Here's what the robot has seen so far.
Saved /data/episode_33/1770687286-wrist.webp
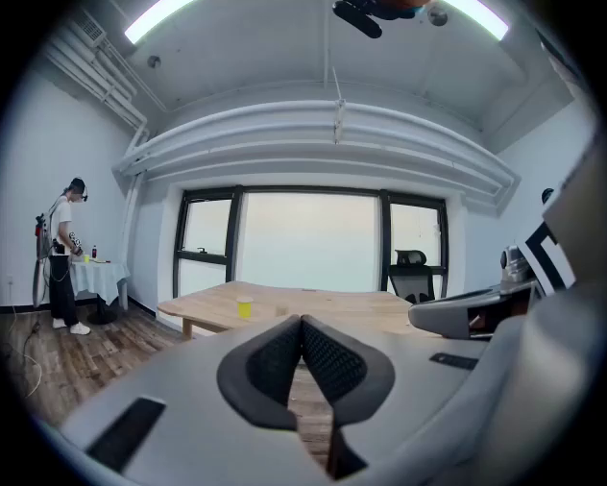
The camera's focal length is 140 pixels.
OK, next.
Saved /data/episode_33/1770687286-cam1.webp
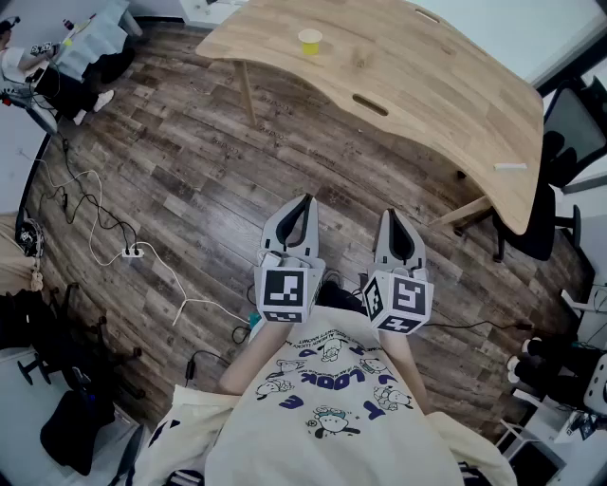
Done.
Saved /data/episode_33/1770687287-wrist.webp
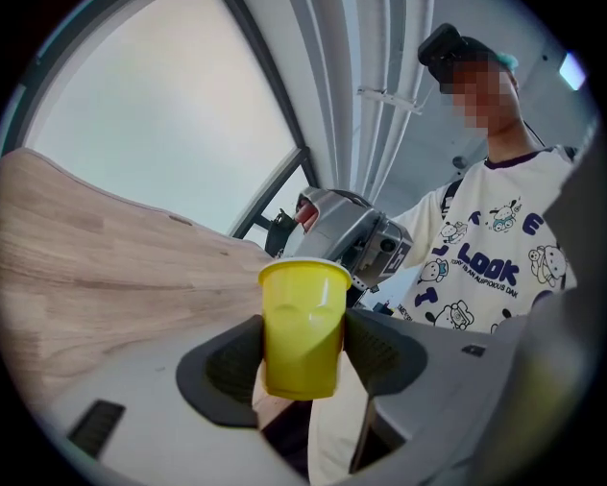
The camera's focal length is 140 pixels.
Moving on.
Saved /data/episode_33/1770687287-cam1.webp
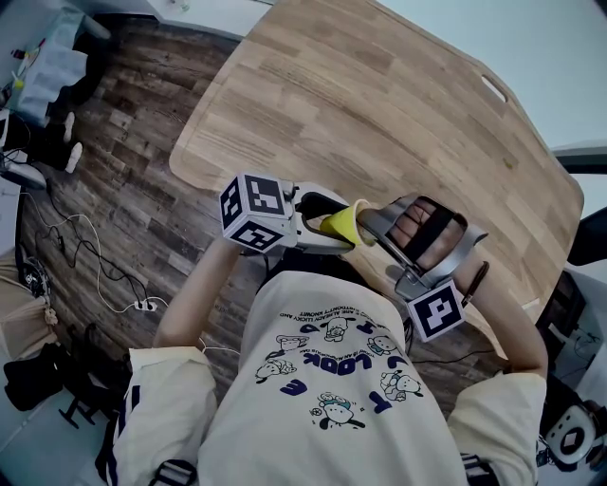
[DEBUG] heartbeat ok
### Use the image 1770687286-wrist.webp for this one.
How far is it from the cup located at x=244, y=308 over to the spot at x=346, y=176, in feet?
4.2 feet

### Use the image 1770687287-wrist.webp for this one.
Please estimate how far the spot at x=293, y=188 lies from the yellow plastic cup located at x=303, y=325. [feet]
5.4 feet

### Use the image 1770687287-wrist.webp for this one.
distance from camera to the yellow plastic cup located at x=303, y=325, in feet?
0.2 feet

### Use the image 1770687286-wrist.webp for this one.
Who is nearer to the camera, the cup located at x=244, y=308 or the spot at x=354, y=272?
the cup located at x=244, y=308

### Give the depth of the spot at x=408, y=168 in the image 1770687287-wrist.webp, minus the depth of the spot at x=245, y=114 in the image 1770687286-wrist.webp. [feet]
2.8 feet

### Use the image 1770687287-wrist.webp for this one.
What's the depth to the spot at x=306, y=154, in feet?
4.3 feet

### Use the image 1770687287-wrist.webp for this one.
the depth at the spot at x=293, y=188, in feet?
5.2 feet

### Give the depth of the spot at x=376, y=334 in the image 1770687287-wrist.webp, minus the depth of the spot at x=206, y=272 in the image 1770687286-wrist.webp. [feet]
-4.8 feet

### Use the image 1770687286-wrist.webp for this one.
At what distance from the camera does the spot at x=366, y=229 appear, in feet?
4.7 feet

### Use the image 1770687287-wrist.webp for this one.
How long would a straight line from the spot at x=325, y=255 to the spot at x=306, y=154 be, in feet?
4.9 feet

